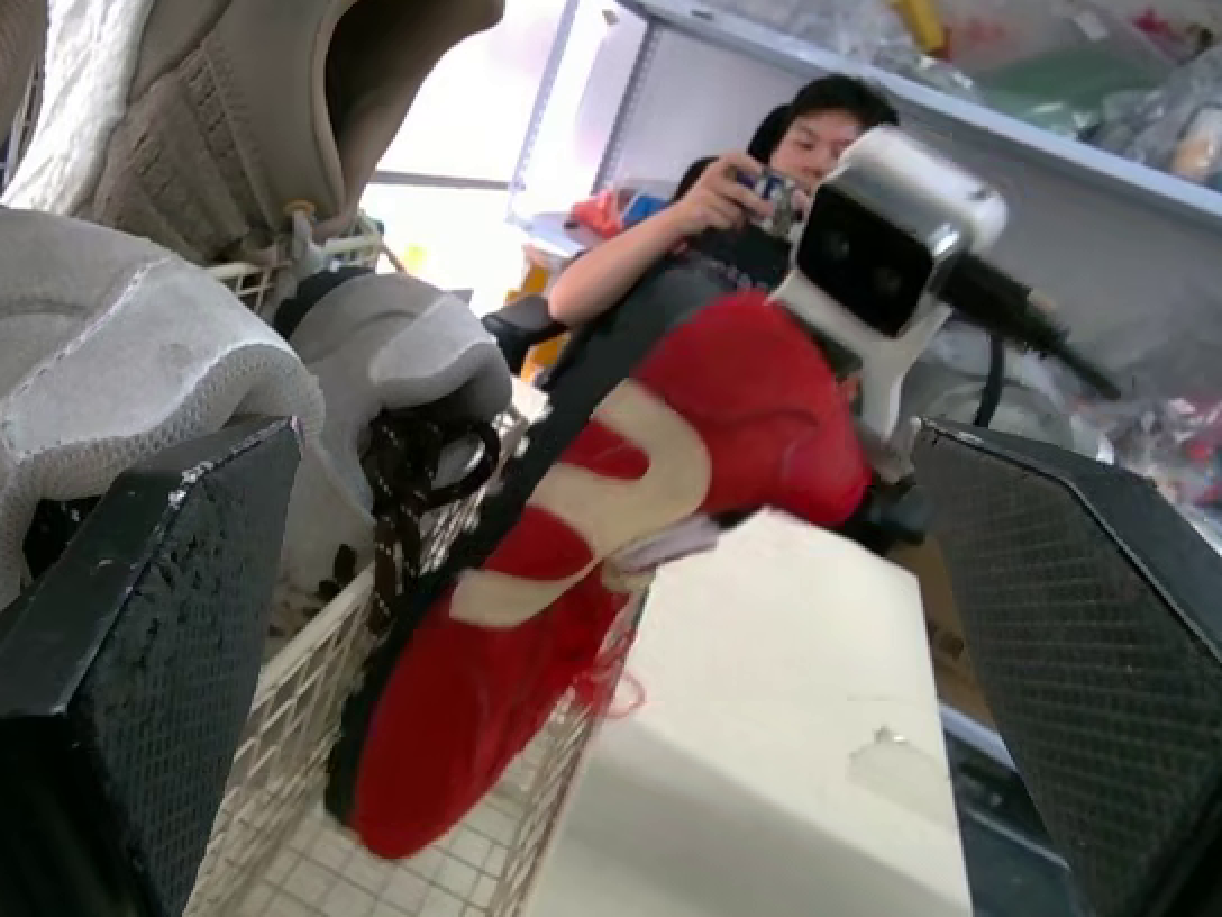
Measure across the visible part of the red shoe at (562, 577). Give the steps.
Real size ~ 14.6 cm
Opposite edges: (333, 758), (828, 369)
Size in pixels = sqrt((828 - 333)**2 + (758 - 369)**2) = 630 px
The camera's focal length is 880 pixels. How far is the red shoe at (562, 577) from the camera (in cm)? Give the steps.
Distance from the camera = focal length * real size / size in pixels = 880 * 14.6 / 630 = 20.4 cm
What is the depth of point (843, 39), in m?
1.49
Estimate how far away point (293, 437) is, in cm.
10.4
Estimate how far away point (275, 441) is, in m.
0.10
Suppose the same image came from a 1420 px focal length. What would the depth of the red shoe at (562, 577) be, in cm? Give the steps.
Distance from the camera = focal length * real size / size in pixels = 1420 * 14.6 / 630 = 32.9 cm
